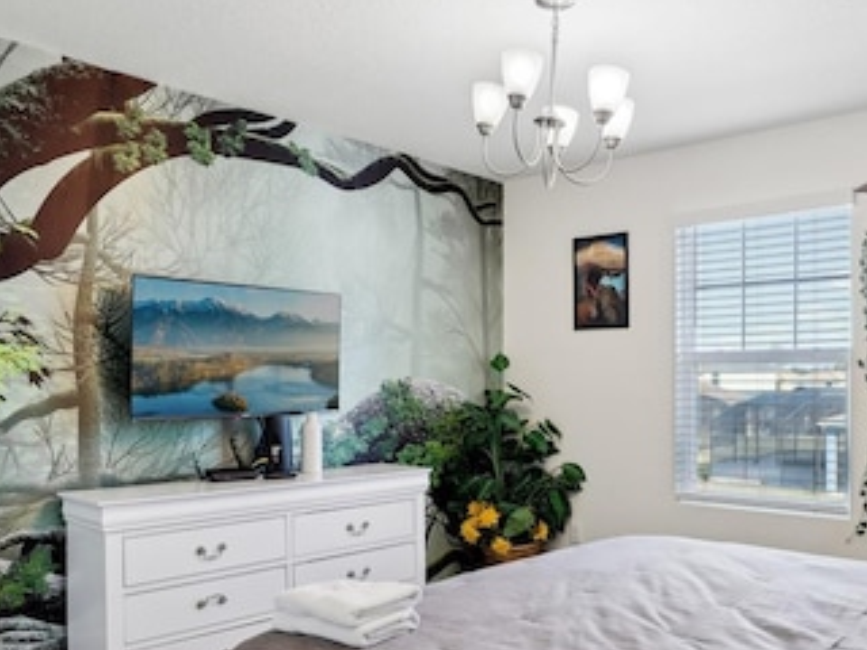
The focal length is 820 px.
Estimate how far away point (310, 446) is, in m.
3.709
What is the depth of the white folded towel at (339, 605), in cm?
218.6
